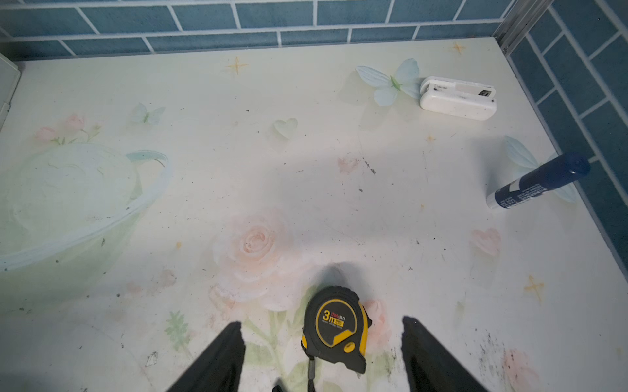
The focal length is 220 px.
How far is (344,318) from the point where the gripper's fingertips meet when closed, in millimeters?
125

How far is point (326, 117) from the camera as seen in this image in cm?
32.9

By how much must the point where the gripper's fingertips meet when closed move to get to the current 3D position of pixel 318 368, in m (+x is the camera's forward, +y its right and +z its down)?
(0.128, 0.001, 0.105)

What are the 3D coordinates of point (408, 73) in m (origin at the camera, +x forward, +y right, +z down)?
(0.368, 0.151, -0.202)

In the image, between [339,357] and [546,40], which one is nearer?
[339,357]

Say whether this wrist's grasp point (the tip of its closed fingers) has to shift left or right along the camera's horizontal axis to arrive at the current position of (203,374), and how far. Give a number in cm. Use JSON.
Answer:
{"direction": "left", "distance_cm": 3.5}

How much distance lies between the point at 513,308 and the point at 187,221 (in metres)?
0.391

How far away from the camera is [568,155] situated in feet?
0.685

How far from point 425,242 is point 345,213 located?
103 millimetres

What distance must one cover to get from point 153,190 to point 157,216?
0.034m

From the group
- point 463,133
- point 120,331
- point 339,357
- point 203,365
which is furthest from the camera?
point 463,133

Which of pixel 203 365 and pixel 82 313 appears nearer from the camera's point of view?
pixel 203 365

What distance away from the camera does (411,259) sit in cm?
26.4

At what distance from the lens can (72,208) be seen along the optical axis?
0.265m

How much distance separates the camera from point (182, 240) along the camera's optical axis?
25.8 cm

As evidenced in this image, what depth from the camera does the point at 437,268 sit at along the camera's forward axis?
0.861ft

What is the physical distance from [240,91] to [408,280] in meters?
0.341

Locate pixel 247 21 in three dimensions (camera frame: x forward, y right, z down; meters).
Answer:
(0.362, -0.114, -0.279)

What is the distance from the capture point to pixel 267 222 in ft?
0.888

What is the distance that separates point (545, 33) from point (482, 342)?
48.8 centimetres

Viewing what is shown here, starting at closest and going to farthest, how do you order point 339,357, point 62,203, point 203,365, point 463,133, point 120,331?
point 203,365 < point 339,357 < point 120,331 < point 62,203 < point 463,133

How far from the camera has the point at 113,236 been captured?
25.6cm

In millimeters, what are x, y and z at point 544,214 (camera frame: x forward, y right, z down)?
(293, 302, 13)

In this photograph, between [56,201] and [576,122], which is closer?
[56,201]

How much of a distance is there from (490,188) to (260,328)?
33.7 cm

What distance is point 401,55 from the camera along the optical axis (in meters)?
0.382

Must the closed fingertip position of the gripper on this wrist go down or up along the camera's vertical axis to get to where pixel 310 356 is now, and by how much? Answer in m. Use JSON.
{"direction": "down", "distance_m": 0.095}
